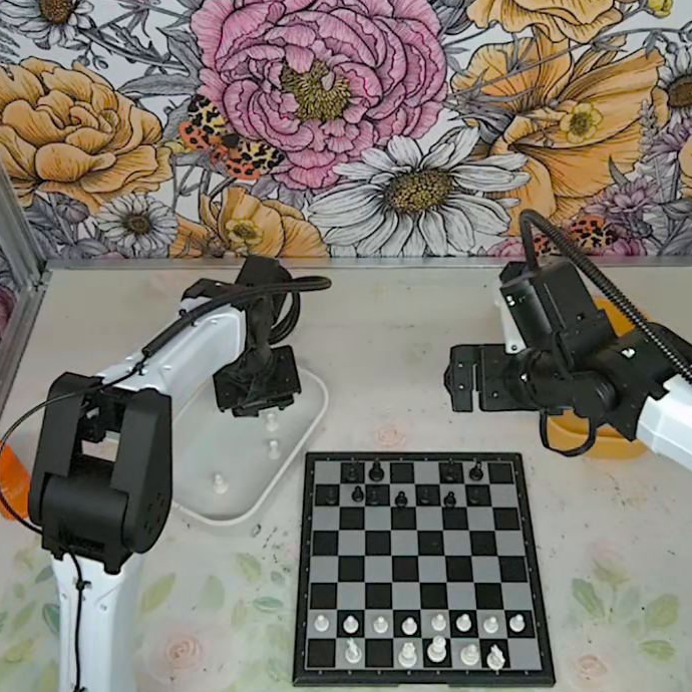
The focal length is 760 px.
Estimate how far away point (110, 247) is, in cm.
126.9
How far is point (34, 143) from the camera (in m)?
1.118
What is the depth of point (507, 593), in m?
0.881
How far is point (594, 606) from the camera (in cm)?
88.2
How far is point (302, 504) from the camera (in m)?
0.955
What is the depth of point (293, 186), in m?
1.177
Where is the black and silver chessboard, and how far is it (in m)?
(435, 579), 0.888 m
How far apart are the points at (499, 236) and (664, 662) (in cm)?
67.8
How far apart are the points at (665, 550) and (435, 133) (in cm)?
63.8
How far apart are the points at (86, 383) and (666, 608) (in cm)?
69.6
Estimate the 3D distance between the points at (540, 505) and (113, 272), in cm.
77.6
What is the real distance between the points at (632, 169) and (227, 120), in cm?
61.0
